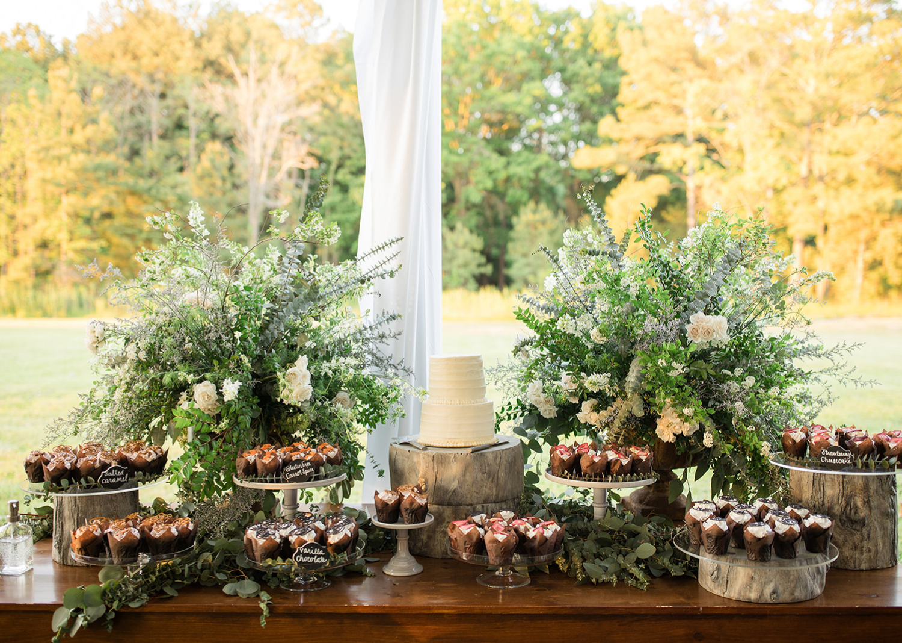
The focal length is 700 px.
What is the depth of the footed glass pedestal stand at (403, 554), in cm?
165.4
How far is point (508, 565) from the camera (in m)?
1.568
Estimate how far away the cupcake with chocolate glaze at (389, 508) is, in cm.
160.4
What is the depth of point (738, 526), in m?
1.503
